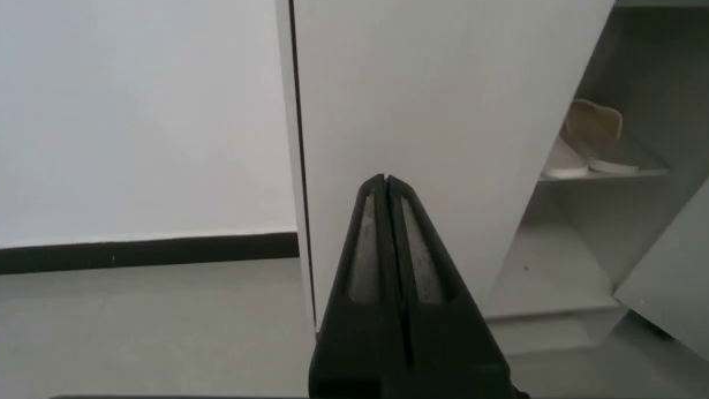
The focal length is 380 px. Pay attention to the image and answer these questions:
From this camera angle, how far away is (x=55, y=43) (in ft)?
1.63

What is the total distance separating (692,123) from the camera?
459 millimetres

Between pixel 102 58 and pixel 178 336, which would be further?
pixel 178 336

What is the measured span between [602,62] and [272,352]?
71.4cm

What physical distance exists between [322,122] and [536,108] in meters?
0.18

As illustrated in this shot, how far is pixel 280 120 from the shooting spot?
594mm

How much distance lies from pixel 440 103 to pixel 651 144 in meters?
0.41

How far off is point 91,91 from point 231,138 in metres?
0.20

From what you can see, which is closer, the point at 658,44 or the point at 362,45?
the point at 362,45

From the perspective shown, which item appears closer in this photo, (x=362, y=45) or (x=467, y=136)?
(x=362, y=45)

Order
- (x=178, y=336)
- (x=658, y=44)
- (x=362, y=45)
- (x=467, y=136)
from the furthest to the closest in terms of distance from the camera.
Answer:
(x=178, y=336), (x=658, y=44), (x=467, y=136), (x=362, y=45)

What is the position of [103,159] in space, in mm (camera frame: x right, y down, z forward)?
(-409, -65, 609)

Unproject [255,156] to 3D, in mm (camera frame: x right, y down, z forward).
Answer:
(-167, -73, 634)

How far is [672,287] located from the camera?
0.50 meters

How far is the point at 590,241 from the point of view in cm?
64.4

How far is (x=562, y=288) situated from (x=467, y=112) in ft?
1.38

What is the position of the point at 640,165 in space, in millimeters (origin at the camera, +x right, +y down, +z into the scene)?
(366, -44, 477)

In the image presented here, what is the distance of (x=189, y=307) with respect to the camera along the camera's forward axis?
694 millimetres

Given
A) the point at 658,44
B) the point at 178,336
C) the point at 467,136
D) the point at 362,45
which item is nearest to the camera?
the point at 362,45

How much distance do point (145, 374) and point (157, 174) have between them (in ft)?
1.08

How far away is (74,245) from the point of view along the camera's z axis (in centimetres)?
70.8

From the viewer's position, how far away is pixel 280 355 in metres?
0.63

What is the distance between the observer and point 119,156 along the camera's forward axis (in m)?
0.61
